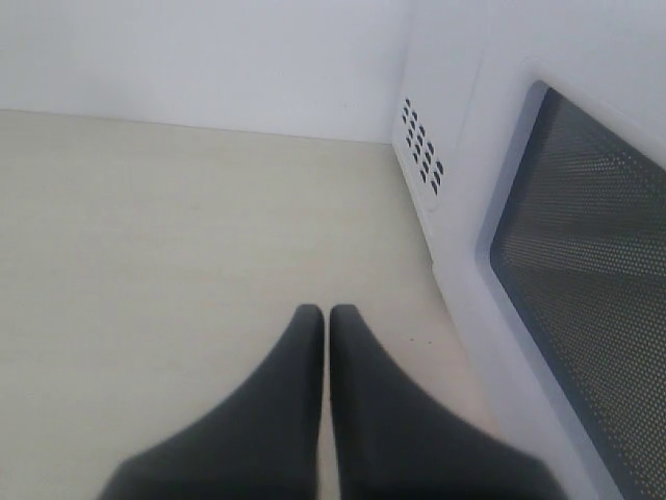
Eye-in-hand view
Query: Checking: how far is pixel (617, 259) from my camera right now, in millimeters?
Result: About 214 millimeters from the camera.
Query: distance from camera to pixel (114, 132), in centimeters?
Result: Roughly 58.3 centimeters.
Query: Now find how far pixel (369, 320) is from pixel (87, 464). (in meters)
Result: Just about 0.191 meters.
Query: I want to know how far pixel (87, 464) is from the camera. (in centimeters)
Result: Roughly 25.9 centimeters from the viewpoint.
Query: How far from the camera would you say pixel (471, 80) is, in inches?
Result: Looks like 14.3 inches.
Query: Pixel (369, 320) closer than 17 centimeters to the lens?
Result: no
